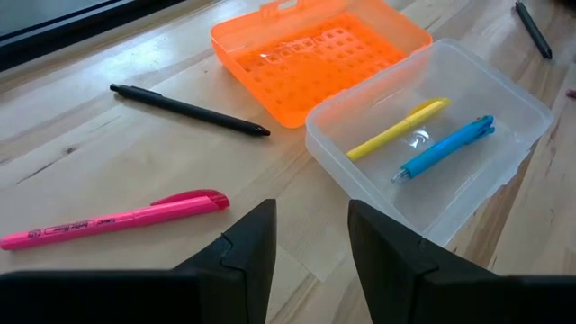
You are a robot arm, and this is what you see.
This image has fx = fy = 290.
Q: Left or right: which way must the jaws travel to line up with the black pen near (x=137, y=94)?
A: left
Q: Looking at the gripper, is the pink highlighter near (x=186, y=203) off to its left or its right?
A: left
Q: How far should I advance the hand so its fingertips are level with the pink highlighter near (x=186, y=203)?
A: 8.3 cm
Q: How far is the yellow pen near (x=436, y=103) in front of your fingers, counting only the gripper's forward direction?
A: 19.9 cm
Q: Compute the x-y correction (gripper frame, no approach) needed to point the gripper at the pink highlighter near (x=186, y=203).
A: left: 8.2 cm; down: 3.9 cm
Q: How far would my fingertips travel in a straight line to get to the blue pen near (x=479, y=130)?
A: 24.6 cm
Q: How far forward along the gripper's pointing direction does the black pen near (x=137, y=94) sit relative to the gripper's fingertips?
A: 15.9 cm
